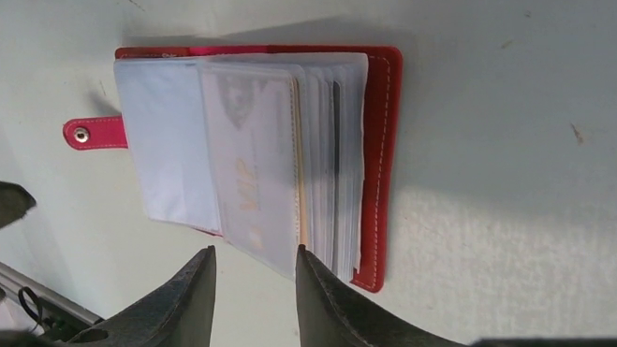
Dragging the card holder at 105,137 to the left in the image: toward the centre or away from the centre? Return JSON. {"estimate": "away from the centre"}
Should the operator aim the camera further right or left to frame the card holder at 105,137 in the middle? Return JSON. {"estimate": "left"}
